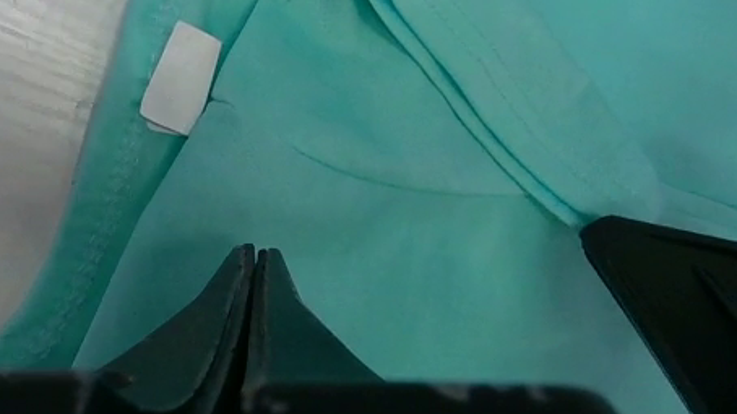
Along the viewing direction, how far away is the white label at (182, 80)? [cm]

Somewhere near 16.4 centimetres.

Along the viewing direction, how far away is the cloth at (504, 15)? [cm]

Somewhere near 19.6 centimetres.

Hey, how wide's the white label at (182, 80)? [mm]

About 14 millimetres.

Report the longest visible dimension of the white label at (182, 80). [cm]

It's about 2.8 centimetres long.

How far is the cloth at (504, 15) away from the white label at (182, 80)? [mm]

roughly 102 millimetres

